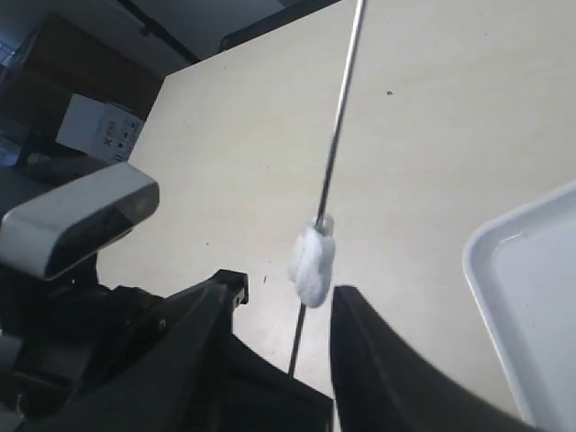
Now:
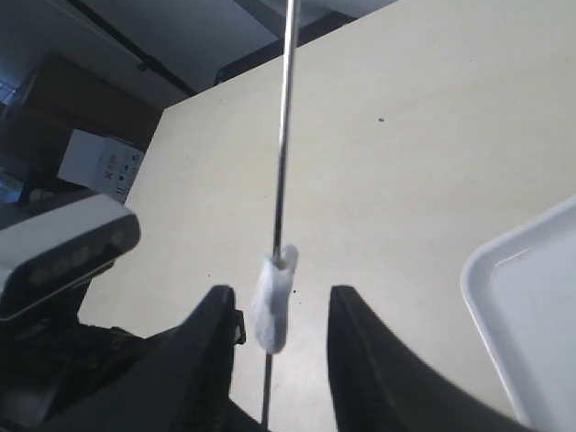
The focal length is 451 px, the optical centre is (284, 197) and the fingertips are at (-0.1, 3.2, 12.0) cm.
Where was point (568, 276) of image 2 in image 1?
[571, 256]
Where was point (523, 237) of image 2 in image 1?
[528, 215]
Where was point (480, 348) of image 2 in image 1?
[478, 323]
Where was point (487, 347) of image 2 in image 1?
[486, 323]
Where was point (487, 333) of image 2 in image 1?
[487, 310]
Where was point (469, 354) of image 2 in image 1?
[466, 329]
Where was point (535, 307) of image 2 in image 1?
[536, 286]
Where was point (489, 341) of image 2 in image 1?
[488, 318]
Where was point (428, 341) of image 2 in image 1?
[426, 315]
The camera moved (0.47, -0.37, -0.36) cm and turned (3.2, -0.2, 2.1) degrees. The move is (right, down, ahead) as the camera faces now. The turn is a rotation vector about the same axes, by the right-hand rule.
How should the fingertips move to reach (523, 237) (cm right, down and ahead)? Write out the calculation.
Same point in image 1: (528, 215)
Lens distortion: small
Without the rotation = (528, 215) rotated by (-3.2, 0.2, -2.1) degrees = (532, 231)
Parallax in x = 532 - 523 = 9 px, too small to triangulate
Depth ~ 32.6 cm
Right of the camera ~ 17.1 cm
Down from the camera ~ 2.9 cm
From the fingertips = (right, down, depth) - fingertips = (17.1, 2.9, 32.6) - (-0.1, 3.2, 12.0) = (17.2, -0.3, 20.6) cm
Between the fingers? no
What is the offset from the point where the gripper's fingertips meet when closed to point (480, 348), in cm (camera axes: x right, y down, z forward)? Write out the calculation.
Same point in image 1: (478, 323)
Lens distortion: small
Without the rotation = (478, 323) rotated by (-3.2, 0.2, -2.1) degrees = (488, 343)
Parallax in x = 488 - 480 = 8 px, too small to triangulate
Depth ~ 32.1 cm
Right of the camera ~ 13.8 cm
Down from the camera ~ 10.6 cm
From the fingertips = (right, down, depth) - fingertips = (13.8, 10.6, 32.1) - (-0.1, 3.2, 12.0) = (13.9, 7.4, 20.1) cm
Between the fingers? no
